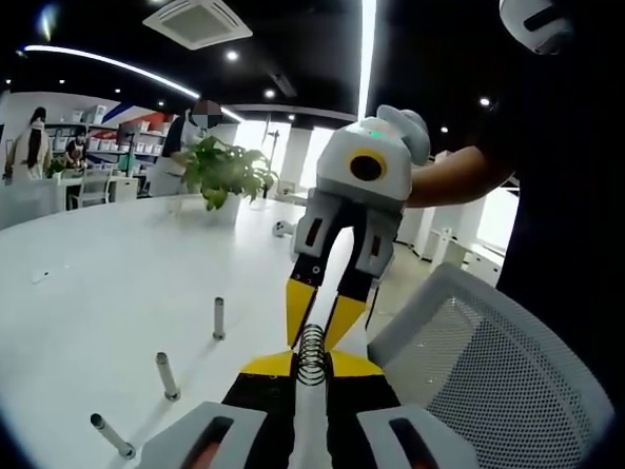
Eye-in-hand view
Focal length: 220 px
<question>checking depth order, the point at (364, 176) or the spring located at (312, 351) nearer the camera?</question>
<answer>The spring located at (312, 351)</answer>
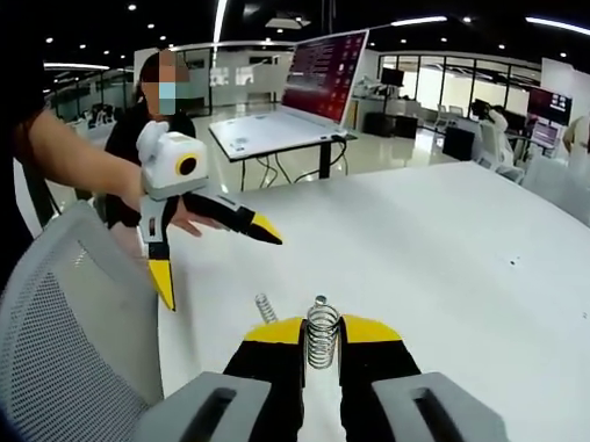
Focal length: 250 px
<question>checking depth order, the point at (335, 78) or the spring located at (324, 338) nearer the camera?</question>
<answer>The spring located at (324, 338)</answer>
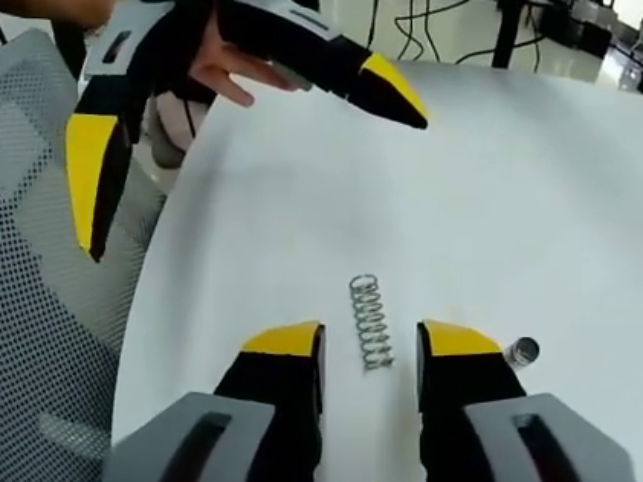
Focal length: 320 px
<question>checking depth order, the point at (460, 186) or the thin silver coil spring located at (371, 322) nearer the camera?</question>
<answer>The thin silver coil spring located at (371, 322)</answer>
